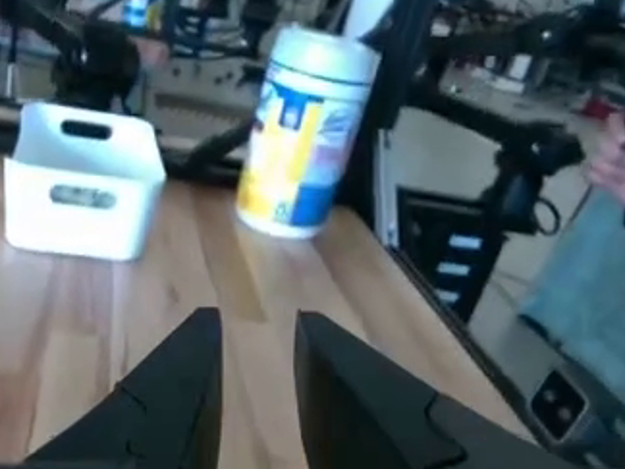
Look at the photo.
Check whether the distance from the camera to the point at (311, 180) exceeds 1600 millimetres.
no
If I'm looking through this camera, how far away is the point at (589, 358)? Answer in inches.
about 102.9 inches
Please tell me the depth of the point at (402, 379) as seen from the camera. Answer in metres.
about 0.082 metres
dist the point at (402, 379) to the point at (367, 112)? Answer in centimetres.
about 77.0 centimetres
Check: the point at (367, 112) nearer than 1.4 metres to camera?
yes
